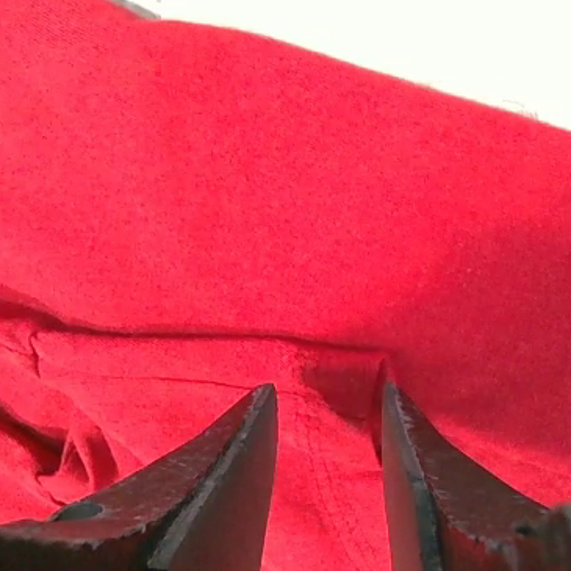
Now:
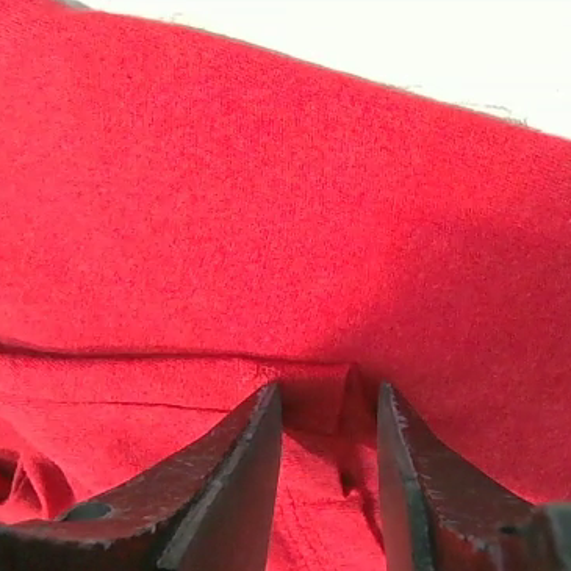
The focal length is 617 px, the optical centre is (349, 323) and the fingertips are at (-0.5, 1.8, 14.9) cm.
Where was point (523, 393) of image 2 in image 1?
[547, 369]
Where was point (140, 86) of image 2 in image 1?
[209, 87]
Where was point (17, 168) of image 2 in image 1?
[86, 160]
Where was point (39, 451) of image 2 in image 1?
[95, 423]
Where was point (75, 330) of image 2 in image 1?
[132, 311]
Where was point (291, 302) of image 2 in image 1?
[333, 286]
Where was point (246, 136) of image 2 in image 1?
[302, 132]
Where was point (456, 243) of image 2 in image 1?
[489, 230]
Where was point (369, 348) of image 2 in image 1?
[405, 328]
